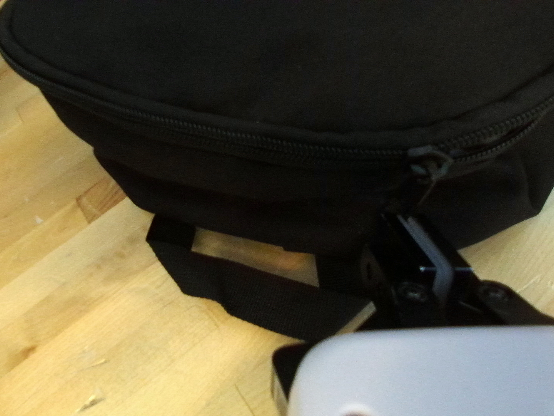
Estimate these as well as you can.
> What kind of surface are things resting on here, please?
A light wooden surface.
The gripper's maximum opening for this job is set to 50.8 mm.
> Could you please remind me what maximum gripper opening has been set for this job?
The maximum gripper opening is set to 50.8 mm.
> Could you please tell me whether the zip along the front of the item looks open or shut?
It looks shut.
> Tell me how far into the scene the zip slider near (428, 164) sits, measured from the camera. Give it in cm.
12.9cm
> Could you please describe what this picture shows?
A black fabric case with a zip and a strap handle rests on a light wooden surface, with part of a black and pale grey gripper visible at the lower right.
